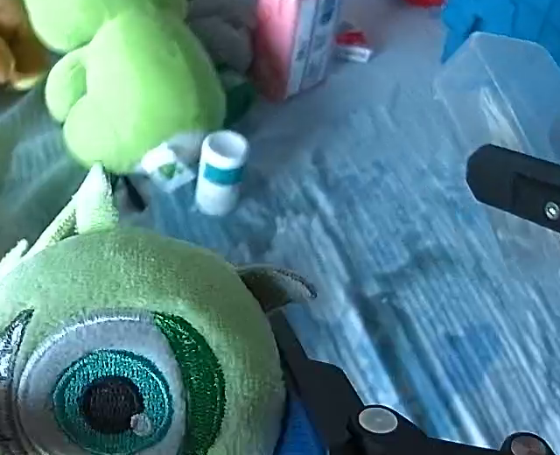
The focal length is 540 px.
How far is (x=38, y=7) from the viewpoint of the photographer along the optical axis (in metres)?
0.362

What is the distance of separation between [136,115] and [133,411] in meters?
0.308

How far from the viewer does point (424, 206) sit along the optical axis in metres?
0.473

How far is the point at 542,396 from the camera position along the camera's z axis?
0.370 metres

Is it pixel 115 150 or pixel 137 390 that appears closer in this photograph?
pixel 137 390

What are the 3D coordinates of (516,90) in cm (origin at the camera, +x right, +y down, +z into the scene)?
(8.8, -4.5, 17.8)

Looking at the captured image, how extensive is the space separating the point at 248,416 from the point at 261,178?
0.366 meters

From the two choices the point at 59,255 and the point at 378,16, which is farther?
the point at 378,16

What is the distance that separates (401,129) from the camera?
53.9 cm

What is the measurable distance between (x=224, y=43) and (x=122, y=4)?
0.126m

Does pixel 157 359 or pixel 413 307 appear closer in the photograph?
pixel 157 359

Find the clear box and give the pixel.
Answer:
(518, 92)

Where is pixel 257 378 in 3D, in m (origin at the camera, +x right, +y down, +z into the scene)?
(-0.003, 0.027, 0.095)

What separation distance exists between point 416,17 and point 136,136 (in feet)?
1.740

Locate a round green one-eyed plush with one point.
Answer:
(133, 302)

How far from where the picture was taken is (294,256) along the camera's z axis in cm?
40.5

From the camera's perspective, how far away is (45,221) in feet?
1.214

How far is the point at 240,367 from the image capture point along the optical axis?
94 millimetres

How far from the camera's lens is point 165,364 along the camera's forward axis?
90mm
